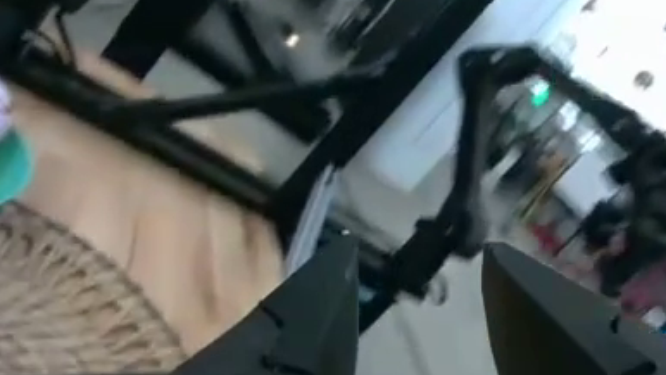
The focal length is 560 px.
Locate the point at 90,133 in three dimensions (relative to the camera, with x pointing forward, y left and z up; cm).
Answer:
(60.3, 25.3, 5.7)

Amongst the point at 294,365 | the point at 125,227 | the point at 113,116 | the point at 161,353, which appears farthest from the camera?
the point at 113,116

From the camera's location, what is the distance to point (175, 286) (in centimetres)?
50.3

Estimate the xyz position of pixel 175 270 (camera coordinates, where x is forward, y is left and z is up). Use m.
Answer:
(0.519, 0.141, -0.074)

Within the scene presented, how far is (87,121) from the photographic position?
0.617 metres

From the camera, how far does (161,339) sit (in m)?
0.440

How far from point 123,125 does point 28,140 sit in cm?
12.3

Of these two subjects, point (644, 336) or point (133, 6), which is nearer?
point (644, 336)

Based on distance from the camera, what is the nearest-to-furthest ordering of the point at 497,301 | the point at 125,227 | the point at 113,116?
the point at 497,301, the point at 125,227, the point at 113,116

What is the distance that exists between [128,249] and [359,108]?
324 mm

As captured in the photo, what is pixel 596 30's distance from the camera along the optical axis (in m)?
4.286

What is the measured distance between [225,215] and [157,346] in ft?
0.821

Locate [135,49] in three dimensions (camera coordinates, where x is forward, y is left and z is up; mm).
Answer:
(1025, 354, 250)

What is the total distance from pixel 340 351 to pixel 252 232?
601mm

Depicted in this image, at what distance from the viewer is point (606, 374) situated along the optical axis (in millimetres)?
62

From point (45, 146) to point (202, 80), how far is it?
0.554m

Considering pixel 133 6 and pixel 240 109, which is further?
pixel 133 6

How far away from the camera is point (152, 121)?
26.31 inches

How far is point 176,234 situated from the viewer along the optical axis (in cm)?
56.9

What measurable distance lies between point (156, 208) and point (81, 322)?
0.190 meters

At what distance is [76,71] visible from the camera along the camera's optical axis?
640 mm

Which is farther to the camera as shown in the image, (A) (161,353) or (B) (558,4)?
(B) (558,4)

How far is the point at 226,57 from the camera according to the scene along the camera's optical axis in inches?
41.24
